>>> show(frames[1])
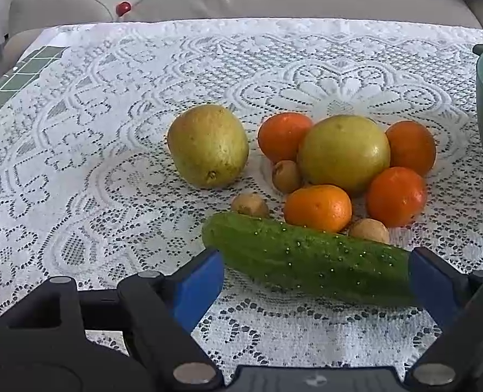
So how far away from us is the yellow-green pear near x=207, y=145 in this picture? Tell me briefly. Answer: That's 29.2 cm.
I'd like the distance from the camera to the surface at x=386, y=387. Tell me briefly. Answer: Close to 5.7 cm.
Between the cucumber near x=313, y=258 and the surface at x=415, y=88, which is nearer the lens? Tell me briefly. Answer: The cucumber near x=313, y=258, by the look of it.
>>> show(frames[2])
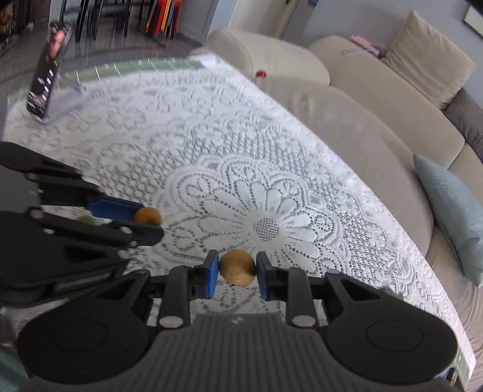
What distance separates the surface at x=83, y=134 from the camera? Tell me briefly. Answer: It's 26.1 cm away.
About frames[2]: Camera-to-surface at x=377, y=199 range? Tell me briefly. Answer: 39.6 cm from the camera.
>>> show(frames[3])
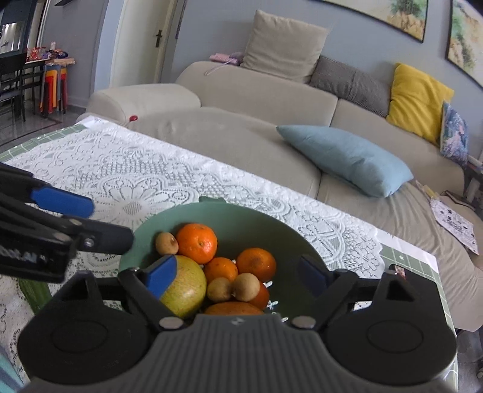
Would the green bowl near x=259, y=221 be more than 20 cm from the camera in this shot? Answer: Yes
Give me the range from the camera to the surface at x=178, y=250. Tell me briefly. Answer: Looks like 22.9 cm.
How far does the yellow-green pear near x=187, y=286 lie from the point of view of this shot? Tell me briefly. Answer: Approximately 18.9 cm.
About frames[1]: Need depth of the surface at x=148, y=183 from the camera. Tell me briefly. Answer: Its depth is about 34.4 cm.
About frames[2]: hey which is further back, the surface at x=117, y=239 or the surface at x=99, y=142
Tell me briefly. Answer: The surface at x=99, y=142.
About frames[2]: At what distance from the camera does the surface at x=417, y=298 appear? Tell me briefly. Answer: It's 26.8 cm away.
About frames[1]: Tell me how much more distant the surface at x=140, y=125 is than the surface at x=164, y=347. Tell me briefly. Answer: Looks like 33.5 cm.
